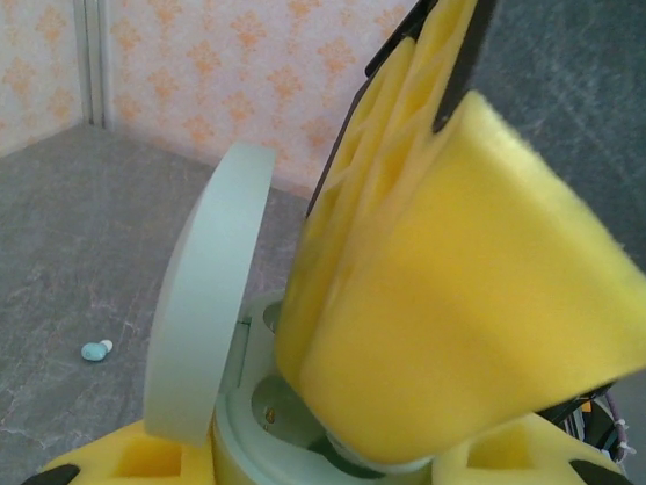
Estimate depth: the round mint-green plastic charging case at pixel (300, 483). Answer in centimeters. Estimated at 6.2 cm.
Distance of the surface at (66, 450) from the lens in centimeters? The camera is 35.8 cm from the surface at (66, 450).
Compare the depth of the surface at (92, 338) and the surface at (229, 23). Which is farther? It's the surface at (229, 23).
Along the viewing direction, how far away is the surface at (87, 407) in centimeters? The camera is 39.0 cm from the surface at (87, 407).
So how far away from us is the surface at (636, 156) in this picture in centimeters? 4.7 cm or so.
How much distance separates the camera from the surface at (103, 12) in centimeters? It's 73.1 cm away.
